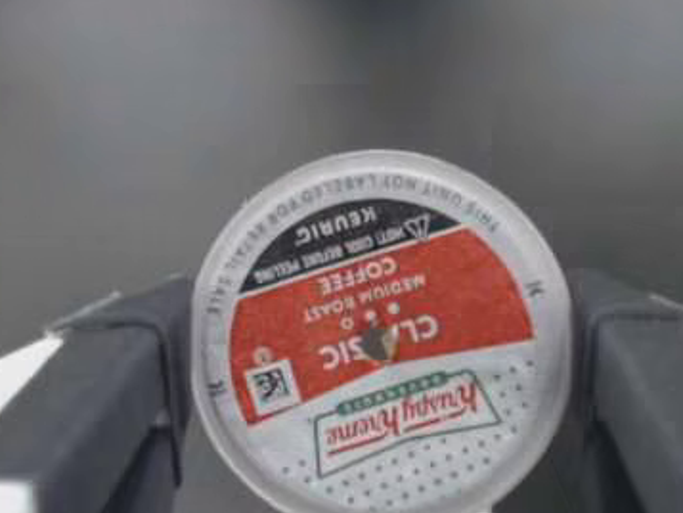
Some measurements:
Give me the range from the camera to the point at column 666, row 219.
A) 65.4 cm
B) 24.6 cm
C) 106.7 cm
D) 40.1 cm
D

distance the point at column 521, row 129 and the point at column 10, row 46
A) 25.7 cm
B) 50.7 cm
A

Now determine: the point at column 483, row 307 or the point at column 523, row 157, which is farther from the camera?
A) the point at column 523, row 157
B) the point at column 483, row 307
A

Which one is more distant from the lens: the point at column 207, row 37 or the point at column 521, row 129?
A) the point at column 207, row 37
B) the point at column 521, row 129
A

Camera distance of the point at column 10, row 46?
A) 96.0 cm
B) 57.1 cm
B

The point at column 460, row 67 is how far from the camera?
A) 182.2 cm
B) 47.3 cm
C) 92.8 cm
D) 357.6 cm
B

Give me the direct distance from the point at column 666, row 219 to the point at column 207, row 37.
A) 22.5 cm
B) 13.9 cm
C) 59.0 cm
D) 36.5 cm
A

